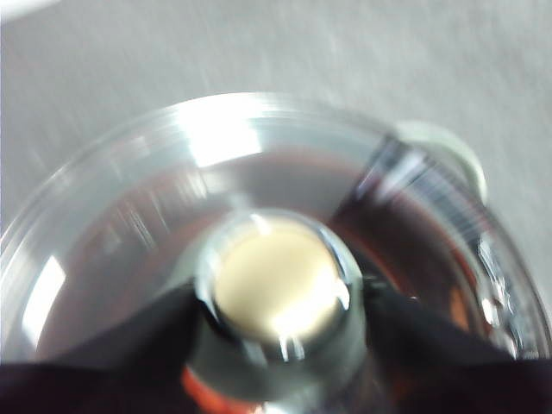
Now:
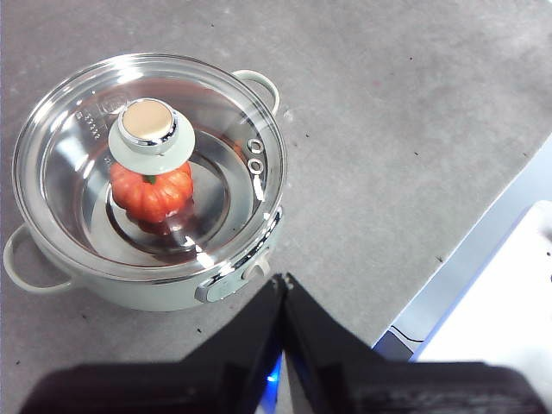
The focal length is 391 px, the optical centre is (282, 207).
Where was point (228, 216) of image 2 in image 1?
hidden
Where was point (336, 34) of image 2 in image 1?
[491, 63]
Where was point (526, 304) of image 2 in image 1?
out of view
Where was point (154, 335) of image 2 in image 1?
out of view
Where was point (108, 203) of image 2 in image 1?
hidden
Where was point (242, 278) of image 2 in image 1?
out of view
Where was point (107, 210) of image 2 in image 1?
hidden
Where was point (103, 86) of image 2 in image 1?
[169, 168]
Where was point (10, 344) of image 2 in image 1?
out of view
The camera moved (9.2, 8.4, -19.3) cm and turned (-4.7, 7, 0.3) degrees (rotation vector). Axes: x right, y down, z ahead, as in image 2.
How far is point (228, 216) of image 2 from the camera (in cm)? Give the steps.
Same point in image 1: hidden, so can't triangulate
Depth by eye ~ 46.8 cm
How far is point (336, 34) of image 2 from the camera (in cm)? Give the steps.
Same point in image 1: (491, 63)
Lens distortion: small
Corrected for the turn = (491, 63) rotated by (4.7, -7, -0.3) degrees = (438, 34)
Parallax in x = 438 - 336 = 102 px
Pixels from centre = 438 - 282 = 156 px
Depth = (focal length * move right - pixels from centre * move ahead) / parallax = (391 * 9.2 - 156 * (-19.3)) / 102 = (3597.2 - (-3010.8)) / 102 = 6608 / 102 = 64.8 cm
